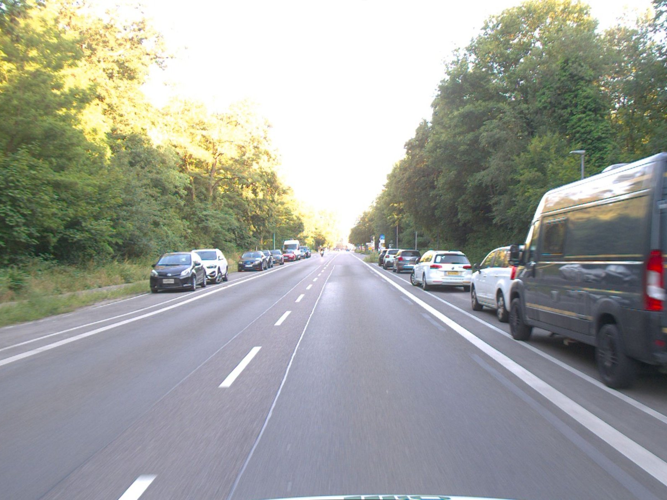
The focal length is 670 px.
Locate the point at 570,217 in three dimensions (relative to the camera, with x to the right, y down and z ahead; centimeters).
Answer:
(333, -43, 931)

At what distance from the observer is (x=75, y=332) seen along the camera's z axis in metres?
13.8

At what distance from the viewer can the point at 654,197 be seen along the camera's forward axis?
6.94 metres

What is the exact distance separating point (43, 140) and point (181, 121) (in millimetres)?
39158

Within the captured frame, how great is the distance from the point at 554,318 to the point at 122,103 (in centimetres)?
4776

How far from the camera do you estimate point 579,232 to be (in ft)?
29.0

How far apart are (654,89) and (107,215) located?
84.0 feet

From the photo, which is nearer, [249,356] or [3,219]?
[249,356]

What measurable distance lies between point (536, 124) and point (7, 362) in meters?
39.2

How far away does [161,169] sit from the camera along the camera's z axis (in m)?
51.9

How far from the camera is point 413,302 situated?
1948 centimetres

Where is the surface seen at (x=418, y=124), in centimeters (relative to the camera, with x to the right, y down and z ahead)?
(735, -1034, 5780)

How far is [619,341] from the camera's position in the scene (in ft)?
24.6

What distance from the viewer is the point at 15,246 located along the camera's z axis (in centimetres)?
2923

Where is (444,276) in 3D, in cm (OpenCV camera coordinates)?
(406, 91, 2447)

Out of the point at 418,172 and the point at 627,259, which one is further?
the point at 418,172

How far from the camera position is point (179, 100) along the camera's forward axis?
66199 mm

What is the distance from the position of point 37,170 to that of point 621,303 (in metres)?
25.1

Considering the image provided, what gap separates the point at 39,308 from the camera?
19.1 meters

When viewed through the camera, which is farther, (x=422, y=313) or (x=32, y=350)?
(x=422, y=313)

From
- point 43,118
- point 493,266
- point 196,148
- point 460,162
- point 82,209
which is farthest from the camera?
point 196,148

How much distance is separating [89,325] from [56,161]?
19.6 m

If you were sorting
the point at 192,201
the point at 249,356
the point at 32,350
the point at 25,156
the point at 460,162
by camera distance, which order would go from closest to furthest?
the point at 249,356 → the point at 32,350 → the point at 25,156 → the point at 460,162 → the point at 192,201
